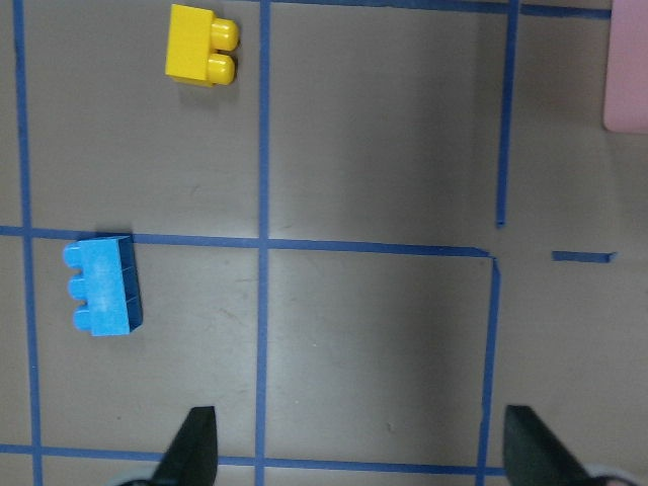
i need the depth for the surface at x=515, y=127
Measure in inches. I'd say 18.4 in.
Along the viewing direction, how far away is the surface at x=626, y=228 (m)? It's roughly 0.481 m from the lens.
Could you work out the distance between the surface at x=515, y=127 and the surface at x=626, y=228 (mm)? Just about 156 mm.
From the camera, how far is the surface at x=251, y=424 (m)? Approximately 0.501 m.
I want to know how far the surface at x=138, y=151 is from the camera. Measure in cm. 46.8 cm from the camera.
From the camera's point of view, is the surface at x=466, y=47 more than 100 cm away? Nope.
